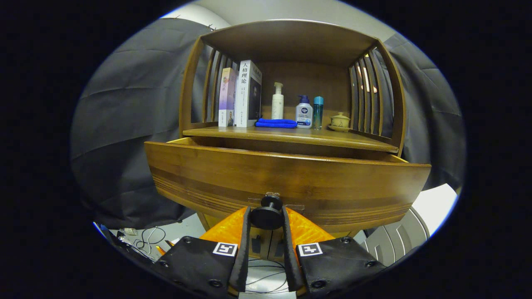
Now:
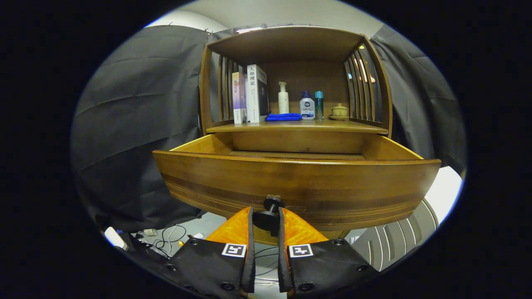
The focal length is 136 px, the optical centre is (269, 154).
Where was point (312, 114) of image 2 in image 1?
[309, 123]
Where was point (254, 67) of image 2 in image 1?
[248, 63]
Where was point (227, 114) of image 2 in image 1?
[211, 115]
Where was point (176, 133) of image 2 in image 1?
[161, 131]
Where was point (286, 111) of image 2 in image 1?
[280, 116]
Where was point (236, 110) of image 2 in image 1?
[221, 111]
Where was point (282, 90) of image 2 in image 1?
[278, 92]
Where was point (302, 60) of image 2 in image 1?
[304, 62]
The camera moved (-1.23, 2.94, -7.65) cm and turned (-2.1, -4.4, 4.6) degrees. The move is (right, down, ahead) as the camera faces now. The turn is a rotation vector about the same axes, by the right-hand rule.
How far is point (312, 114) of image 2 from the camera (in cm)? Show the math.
Match in image 1: (309, 123)
Lens distortion: too large to triangulate
Depth by eye ≈ 53.3 cm
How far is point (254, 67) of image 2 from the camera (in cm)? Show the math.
Match in image 1: (248, 63)
Lens distortion: too large to triangulate
Depth by eye ≈ 42.6 cm
